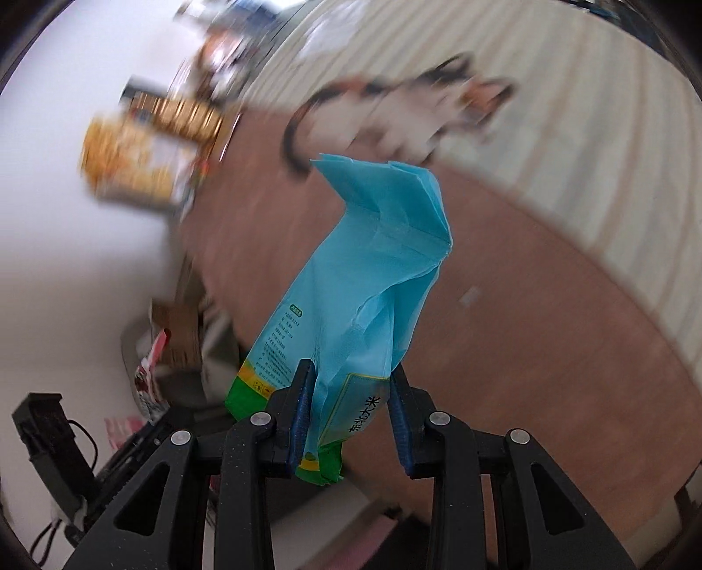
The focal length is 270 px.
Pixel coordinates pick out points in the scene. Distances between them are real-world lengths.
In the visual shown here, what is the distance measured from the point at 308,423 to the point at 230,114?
1.918 ft

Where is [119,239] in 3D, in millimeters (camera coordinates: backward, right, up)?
(-572, -680, 174)

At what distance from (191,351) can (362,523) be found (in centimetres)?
94.4

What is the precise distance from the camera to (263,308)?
33.6 centimetres

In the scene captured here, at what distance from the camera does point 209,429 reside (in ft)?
2.206

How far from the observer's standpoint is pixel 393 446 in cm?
23.3

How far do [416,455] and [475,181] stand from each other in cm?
21.8

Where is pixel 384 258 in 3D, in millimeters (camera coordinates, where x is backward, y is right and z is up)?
(-112, 15, 16)

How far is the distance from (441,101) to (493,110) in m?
0.056

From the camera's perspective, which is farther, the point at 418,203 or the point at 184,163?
the point at 184,163

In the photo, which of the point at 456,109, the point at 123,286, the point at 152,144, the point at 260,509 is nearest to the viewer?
the point at 260,509

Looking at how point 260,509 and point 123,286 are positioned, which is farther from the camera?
point 123,286

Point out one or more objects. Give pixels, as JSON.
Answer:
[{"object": "red wrapper", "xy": [151, 377]}]

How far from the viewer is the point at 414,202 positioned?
10.3 centimetres

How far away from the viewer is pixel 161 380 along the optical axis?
0.696 m

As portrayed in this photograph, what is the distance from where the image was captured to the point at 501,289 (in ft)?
0.624

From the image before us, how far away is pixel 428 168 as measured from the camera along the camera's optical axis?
0.224 meters

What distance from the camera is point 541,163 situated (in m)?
0.166
